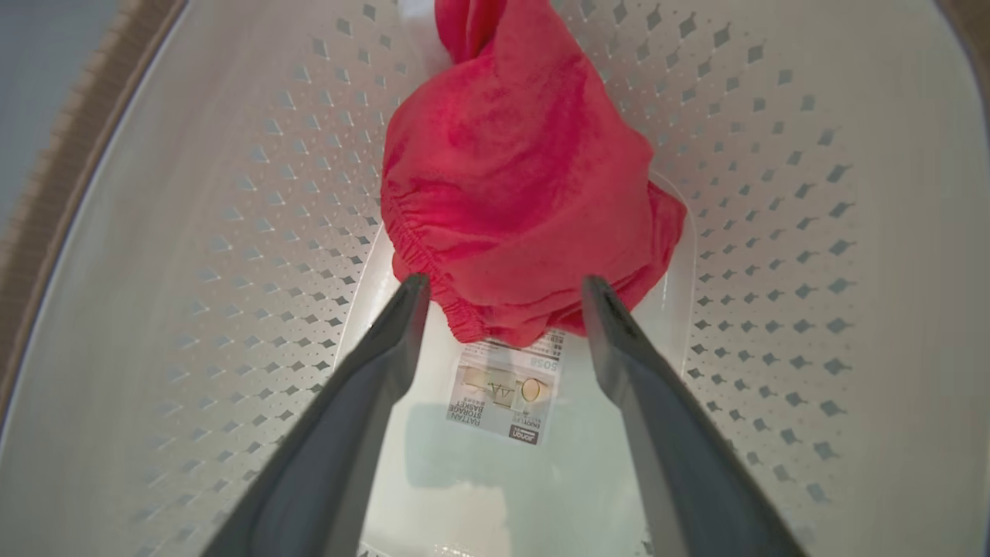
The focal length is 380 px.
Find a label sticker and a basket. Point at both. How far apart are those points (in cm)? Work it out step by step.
Label sticker: pixel (503, 384), depth ≈ 22.2 cm
Basket: pixel (825, 413), depth ≈ 13.3 cm
Difference across the image ≈ 11.6 cm
Depth difference = 22.2 - 13.3 = 8.9 cm
Distance = √(difference across the image² + depth difference²) = √(11.6² + 8.9²) = 14.6 cm
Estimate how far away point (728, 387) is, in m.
0.177
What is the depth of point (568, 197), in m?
0.140
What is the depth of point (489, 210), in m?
0.146
